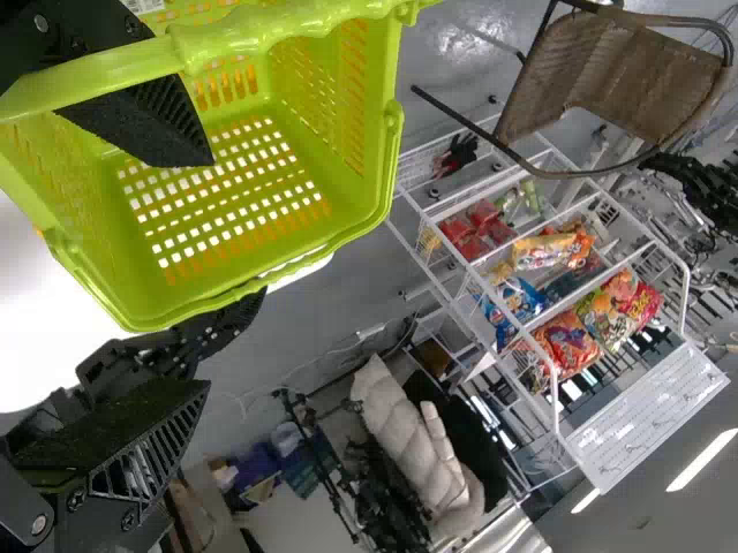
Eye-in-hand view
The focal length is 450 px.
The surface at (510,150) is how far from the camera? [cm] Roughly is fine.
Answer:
Maybe 156 centimetres.
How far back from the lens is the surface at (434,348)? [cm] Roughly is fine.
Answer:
Estimated at 402 centimetres.
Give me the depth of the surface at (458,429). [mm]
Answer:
Estimated at 3241 millimetres.
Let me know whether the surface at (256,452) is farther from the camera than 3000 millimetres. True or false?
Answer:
true
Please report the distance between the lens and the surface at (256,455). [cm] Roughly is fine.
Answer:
Approximately 389 centimetres.
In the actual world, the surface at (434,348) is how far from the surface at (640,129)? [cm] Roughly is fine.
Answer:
Close to 275 centimetres.
